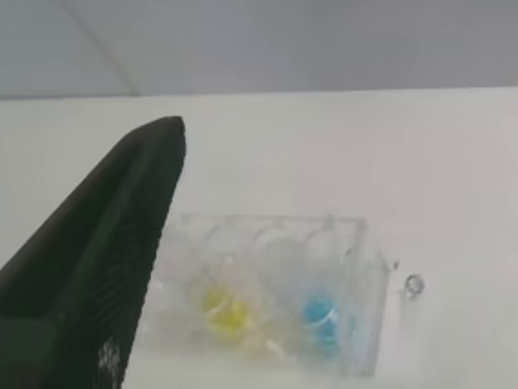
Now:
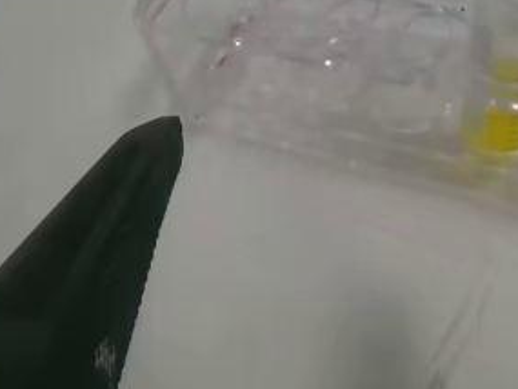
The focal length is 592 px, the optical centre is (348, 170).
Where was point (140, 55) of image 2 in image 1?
hidden
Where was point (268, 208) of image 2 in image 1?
[132, 386]
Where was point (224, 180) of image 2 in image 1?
hidden
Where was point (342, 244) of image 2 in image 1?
out of view
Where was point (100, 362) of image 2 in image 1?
on the gripper
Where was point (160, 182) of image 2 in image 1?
on the gripper
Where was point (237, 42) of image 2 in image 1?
hidden
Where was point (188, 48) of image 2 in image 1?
hidden
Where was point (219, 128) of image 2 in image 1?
hidden
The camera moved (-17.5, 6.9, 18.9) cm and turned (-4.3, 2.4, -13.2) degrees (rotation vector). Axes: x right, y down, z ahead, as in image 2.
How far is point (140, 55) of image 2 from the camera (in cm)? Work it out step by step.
Match in image 1: hidden, so can't triangulate
Depth ≈ 31.1 cm
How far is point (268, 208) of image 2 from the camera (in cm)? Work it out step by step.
Match in image 1: (132, 386)
Lens distortion: small
Without the rotation = (132, 386) rotated by (4.3, -2.4, 13.2) degrees = (70, 284)
Disparity in x = 70 - 268 = -198 px
Pixels from centre = 70 - 348 = -278 px
Depth = (focal length × move right - pixels from centre × move ahead) / disparity = (592 × (-17.5) - (-278) × 18.9) / (-198) = (-10360 - (-5254.2)) / (-198) = -5105.8 / (-198) = 25.8 cm
